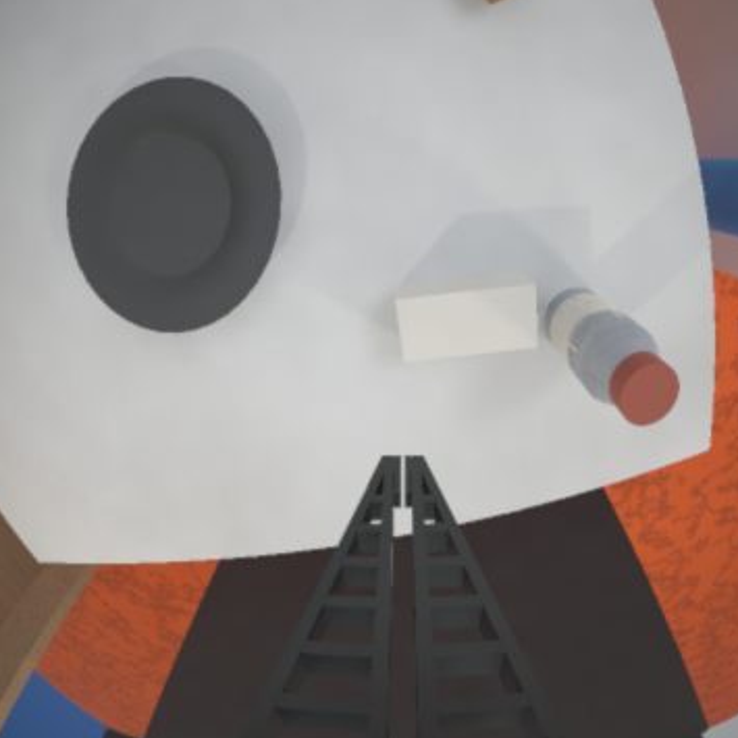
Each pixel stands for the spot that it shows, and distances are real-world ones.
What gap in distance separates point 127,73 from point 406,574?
2.541 ft

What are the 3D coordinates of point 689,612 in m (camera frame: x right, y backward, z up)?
(1.310, -1.257, -1.022)

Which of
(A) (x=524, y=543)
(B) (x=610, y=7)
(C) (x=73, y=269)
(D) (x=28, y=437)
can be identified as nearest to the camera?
(B) (x=610, y=7)

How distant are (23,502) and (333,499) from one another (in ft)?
1.34

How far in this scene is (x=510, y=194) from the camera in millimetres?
225

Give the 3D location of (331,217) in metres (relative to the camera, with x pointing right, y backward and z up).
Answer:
(-0.022, -0.242, 0.088)

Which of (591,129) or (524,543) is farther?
(524,543)

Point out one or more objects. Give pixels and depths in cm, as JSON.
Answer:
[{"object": "bottle", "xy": [612, 356], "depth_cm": 17.0}, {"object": "plate", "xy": [173, 204], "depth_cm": 24.3}, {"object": "block", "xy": [466, 317], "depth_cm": 22.2}]

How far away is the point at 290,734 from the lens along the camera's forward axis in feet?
1.53

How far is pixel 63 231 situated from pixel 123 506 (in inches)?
10.10

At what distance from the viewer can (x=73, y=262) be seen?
0.885 feet

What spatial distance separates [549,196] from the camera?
0.728 ft

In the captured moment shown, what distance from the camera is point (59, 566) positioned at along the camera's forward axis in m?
0.93

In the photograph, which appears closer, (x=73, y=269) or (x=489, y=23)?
(x=489, y=23)

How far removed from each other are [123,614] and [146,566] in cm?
56.1

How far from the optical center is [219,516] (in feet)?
1.15

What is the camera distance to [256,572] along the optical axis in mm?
823

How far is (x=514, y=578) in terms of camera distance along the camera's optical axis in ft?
2.01
